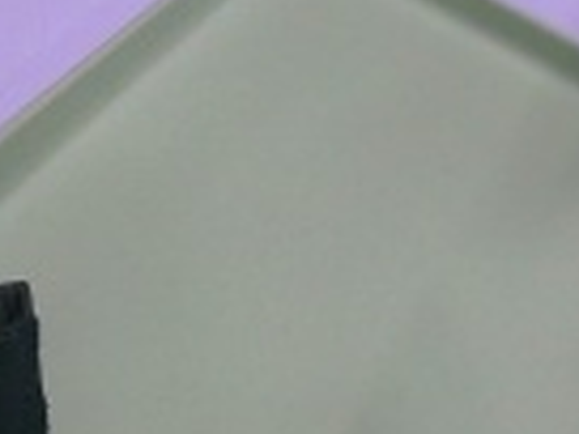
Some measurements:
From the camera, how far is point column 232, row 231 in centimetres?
Around 23.1 cm.
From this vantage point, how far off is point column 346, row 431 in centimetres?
Around 20.0 cm.
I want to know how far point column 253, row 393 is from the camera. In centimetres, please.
Around 20.1 cm.
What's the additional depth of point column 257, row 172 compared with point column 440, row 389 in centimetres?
Around 3.3 cm.
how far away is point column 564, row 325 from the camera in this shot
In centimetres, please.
Around 23.8 cm.
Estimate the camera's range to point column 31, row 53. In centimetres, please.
Around 26.0 cm.
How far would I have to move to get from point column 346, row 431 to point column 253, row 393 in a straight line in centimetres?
Around 2.2 cm.
